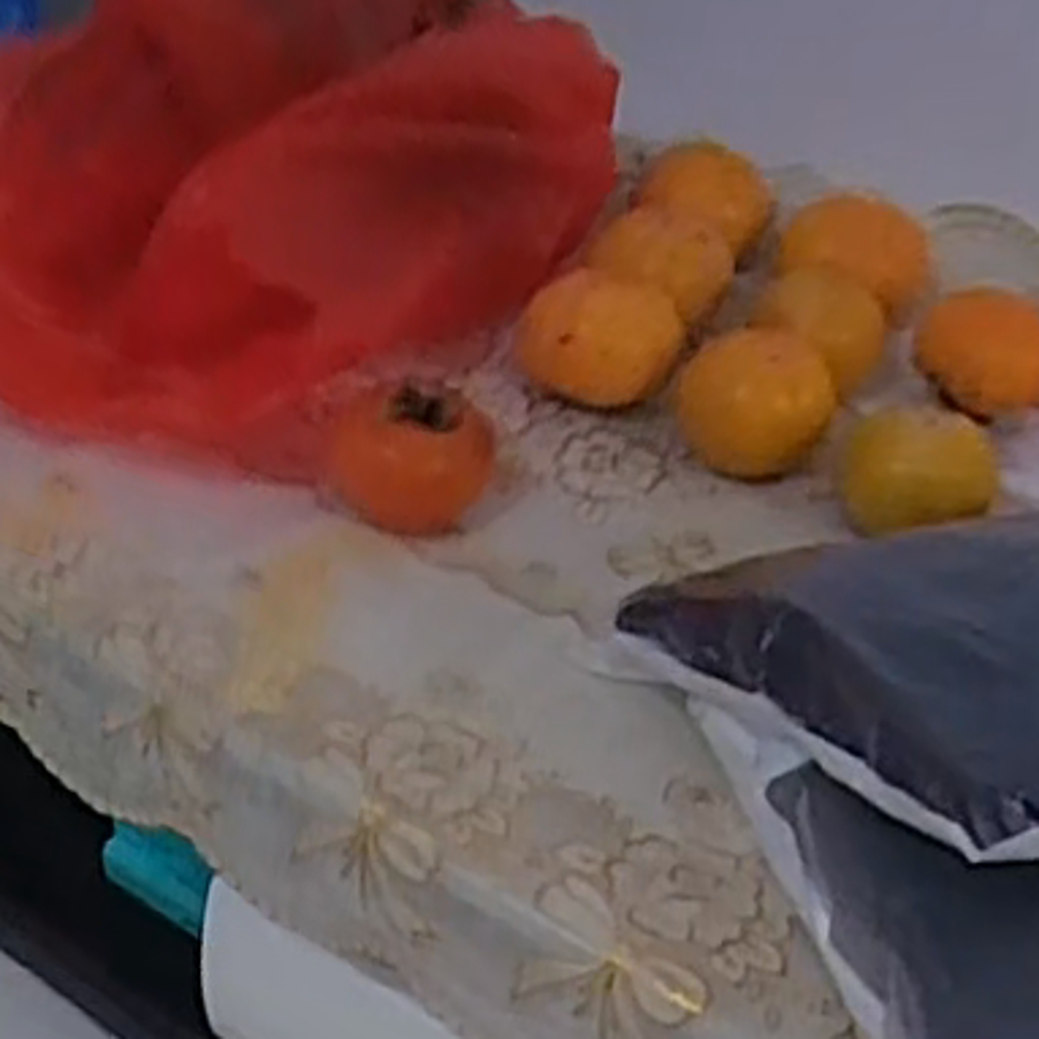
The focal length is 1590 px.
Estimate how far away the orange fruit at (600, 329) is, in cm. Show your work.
Opposite edges: (512, 337), (687, 337)
Physical size: about 10.8 cm
Size in the image = 687 - 512 = 175 px
Depth = focal length * physical size / size in the image = 1590 * 10.8 / 175 = 98.1 cm
